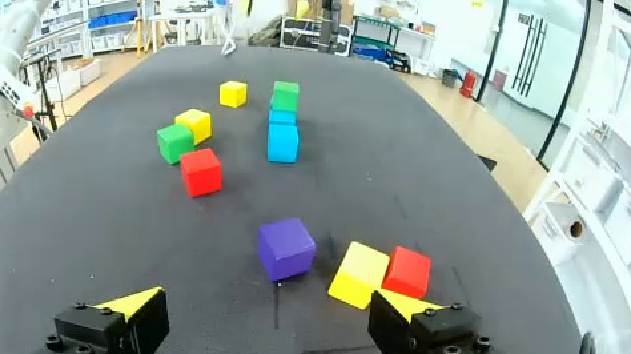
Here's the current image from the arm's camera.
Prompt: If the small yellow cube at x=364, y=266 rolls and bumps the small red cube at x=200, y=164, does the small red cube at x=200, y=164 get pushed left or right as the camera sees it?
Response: left

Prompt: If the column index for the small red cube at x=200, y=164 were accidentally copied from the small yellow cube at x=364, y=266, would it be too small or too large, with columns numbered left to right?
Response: too large

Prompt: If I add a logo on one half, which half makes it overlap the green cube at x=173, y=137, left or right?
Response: left

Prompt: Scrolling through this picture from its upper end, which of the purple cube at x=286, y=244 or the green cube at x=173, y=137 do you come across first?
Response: the green cube

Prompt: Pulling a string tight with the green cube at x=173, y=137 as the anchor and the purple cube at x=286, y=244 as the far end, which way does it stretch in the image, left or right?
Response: right

